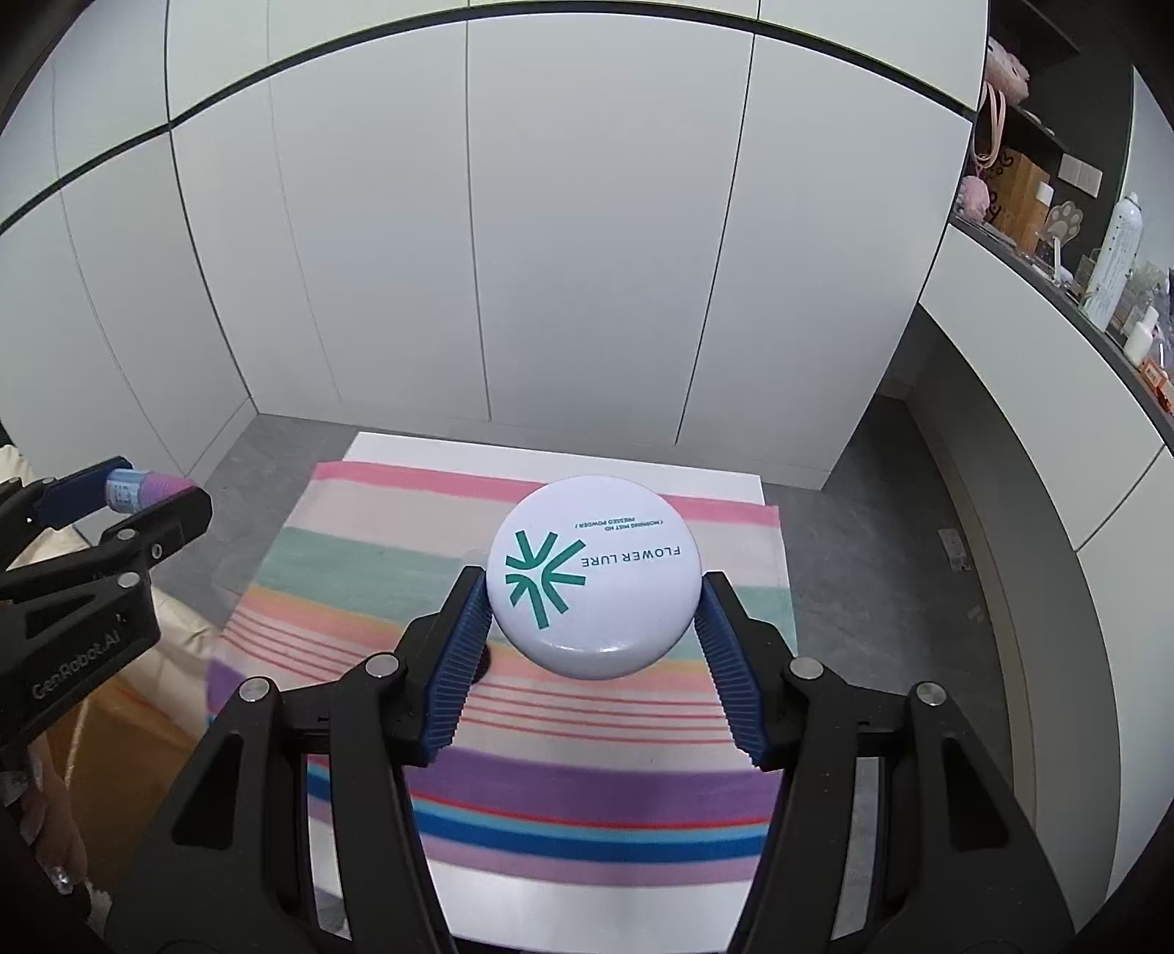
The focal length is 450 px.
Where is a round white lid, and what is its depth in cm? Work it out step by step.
Location: (593, 574)
Edge pixels: (487, 586), (700, 568)
Apparent span = √((700 - 487)² + (586 - 568)²) = 214 px
Real span ≈ 5.3 cm
Distance from the camera = focal length × real span / apparent span = 450 × 5.3 / 214 = 11.1 cm
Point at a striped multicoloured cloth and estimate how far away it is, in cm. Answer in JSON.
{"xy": [625, 783], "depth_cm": 30.7}
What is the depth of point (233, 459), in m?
1.093
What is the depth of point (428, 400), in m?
1.101
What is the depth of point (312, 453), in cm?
112.6
